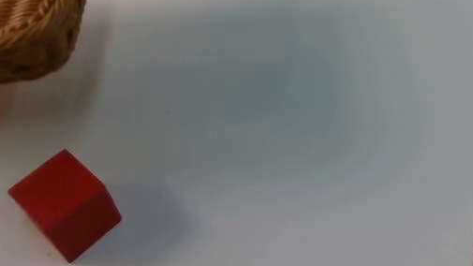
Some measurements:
The estimated length of the cube is 2.7 inches.
The z-distance from the camera to the cube is 15.4 inches.
